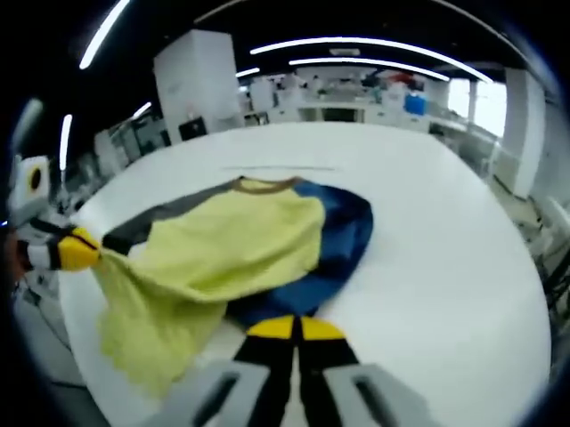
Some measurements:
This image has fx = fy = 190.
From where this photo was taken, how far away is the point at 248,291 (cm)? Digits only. 15.4
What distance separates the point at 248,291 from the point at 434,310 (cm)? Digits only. 17.8
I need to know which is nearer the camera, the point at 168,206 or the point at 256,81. point at 168,206
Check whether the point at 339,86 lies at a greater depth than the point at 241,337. Yes.
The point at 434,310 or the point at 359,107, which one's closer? point at 434,310
